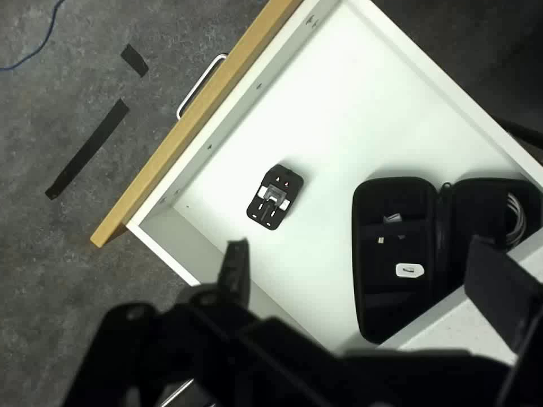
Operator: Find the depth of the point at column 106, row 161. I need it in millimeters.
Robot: About 1486 millimeters.
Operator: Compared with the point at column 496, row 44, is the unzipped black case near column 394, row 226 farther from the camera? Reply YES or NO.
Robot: NO.
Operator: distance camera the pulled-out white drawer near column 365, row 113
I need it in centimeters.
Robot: About 52.1 centimeters.
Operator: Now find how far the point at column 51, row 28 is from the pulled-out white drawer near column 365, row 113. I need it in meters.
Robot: About 1.307 meters.
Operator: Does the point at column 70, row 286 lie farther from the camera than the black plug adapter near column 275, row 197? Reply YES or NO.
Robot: YES.
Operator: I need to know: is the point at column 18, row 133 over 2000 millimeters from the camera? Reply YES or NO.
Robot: NO.
